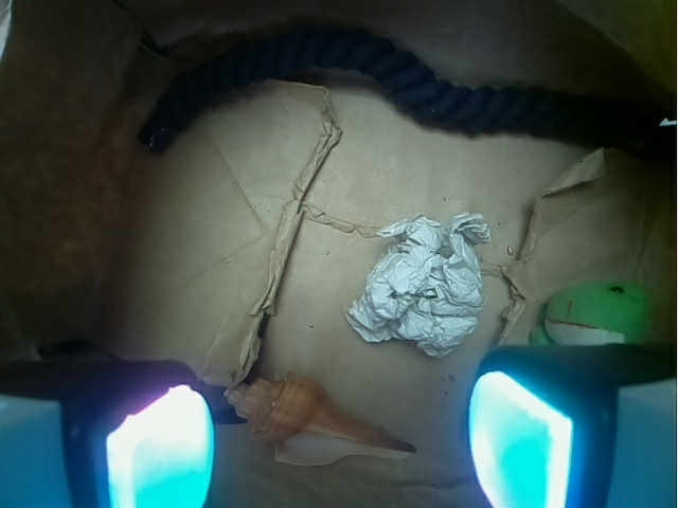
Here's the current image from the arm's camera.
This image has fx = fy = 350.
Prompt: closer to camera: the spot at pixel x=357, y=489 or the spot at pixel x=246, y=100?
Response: The spot at pixel x=357, y=489.

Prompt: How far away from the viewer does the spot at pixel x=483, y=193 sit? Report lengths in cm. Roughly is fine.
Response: 17 cm.

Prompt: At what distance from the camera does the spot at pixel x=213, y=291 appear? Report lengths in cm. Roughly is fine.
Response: 17 cm.

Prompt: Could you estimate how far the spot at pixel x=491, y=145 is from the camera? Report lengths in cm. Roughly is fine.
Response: 17 cm.

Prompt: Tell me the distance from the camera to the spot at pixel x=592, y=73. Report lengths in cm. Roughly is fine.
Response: 14 cm.

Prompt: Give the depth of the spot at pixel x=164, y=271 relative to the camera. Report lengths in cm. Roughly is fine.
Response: 18 cm.

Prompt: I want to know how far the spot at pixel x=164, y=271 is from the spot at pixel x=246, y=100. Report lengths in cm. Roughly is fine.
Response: 10 cm.

